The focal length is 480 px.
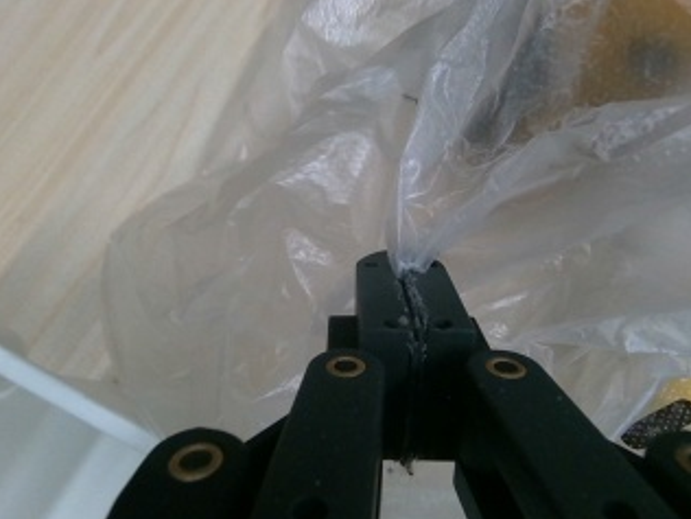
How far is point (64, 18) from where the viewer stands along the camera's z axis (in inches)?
8.76

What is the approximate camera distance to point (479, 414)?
69 millimetres

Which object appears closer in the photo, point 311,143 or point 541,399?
point 541,399

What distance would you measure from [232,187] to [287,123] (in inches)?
1.52

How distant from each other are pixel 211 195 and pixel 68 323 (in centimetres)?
7.6

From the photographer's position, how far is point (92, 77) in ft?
0.711

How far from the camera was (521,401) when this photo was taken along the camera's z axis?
0.065m

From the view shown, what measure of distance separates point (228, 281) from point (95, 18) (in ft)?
0.468

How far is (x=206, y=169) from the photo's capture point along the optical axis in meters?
0.210

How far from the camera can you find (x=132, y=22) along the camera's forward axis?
22.4cm

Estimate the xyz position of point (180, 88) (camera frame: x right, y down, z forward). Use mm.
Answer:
(-75, -78, 218)

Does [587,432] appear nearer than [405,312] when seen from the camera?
Yes

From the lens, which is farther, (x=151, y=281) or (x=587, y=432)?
(x=151, y=281)

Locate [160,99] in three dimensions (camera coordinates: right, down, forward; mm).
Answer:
(-84, -72, 217)

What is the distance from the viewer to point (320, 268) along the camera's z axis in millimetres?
192

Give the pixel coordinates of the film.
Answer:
[405,266]

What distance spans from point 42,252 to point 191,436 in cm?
17.5

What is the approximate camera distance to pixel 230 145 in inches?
8.41
